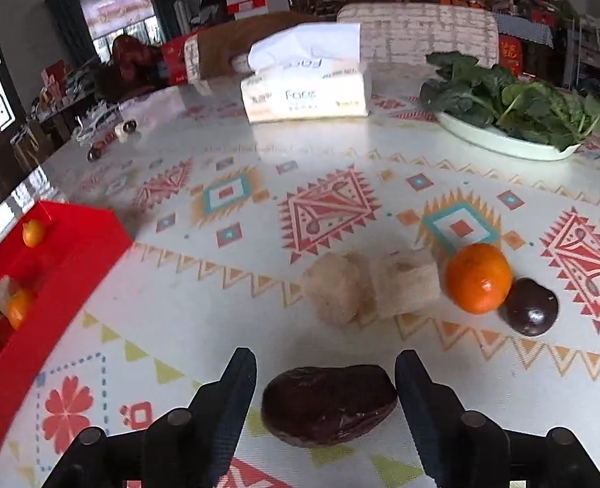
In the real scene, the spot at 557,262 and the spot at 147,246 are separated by 28.9 cm, point to point.
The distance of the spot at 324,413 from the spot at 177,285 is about 13.5 cm.
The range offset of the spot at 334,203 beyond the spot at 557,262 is 7.5 cm.
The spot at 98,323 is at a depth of 18.4 cm.
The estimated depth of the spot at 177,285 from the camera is 19.4 cm.
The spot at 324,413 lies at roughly 9.6 cm from the camera.
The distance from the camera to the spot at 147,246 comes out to 23.2 cm.
